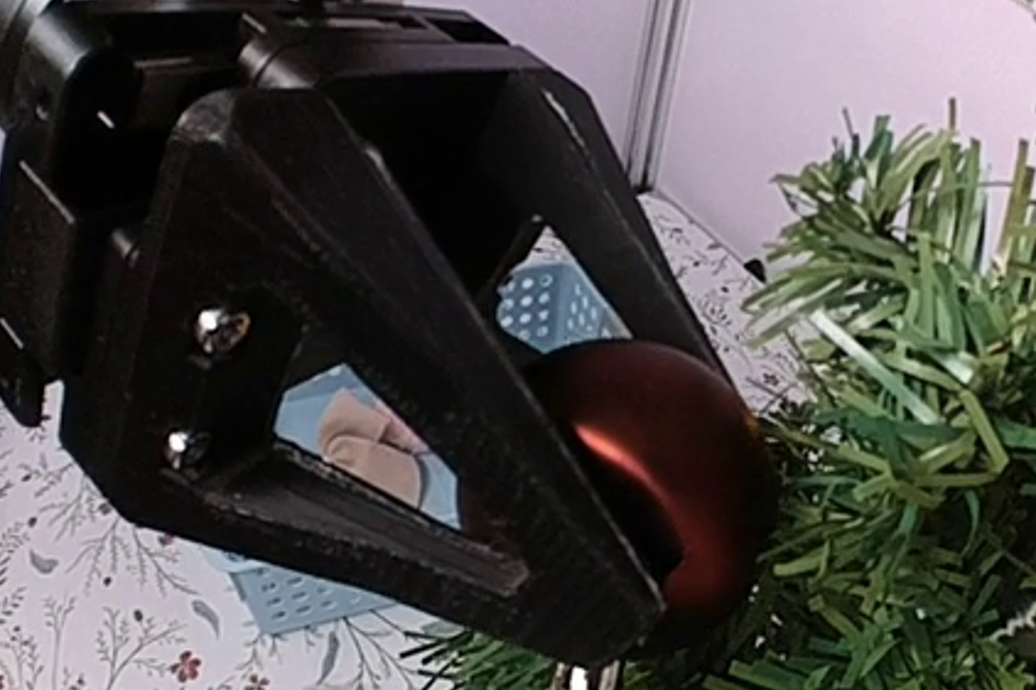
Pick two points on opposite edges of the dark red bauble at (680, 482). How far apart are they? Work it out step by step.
Actual span ≈ 4.0 cm
Edges: (615, 342), (739, 607)
Apparent span = sqrt((739 - 615)^2 + (607 - 342)^2) = 293 px
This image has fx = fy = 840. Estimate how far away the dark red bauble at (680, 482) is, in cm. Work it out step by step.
Distance from the camera = focal length * actual span / apparent span = 840 * 4.0 / 293 = 11.5 cm
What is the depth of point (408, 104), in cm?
11.4
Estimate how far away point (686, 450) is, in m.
0.108
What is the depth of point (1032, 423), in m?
0.100
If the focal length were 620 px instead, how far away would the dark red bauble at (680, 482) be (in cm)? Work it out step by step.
Distance from the camera = focal length * actual span / apparent span = 620 * 4.0 / 293 = 8.5 cm
